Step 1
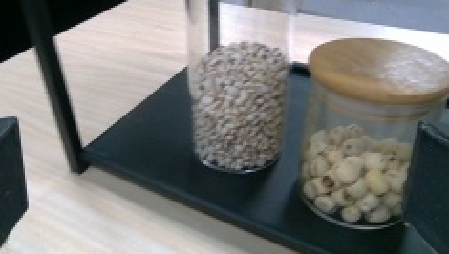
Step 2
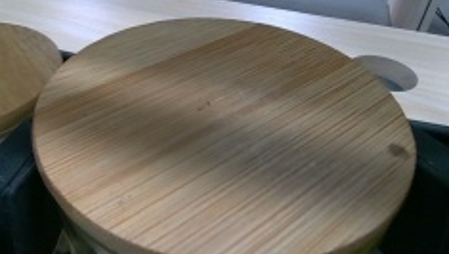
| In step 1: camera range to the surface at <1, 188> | 7.9 cm |
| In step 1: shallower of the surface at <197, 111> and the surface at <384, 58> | the surface at <384, 58> |
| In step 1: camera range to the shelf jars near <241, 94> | 28.8 cm |
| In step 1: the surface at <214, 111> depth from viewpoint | 29.9 cm |
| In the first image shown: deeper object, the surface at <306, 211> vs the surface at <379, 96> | the surface at <306, 211> |
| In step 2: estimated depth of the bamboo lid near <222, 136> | 8.0 cm |
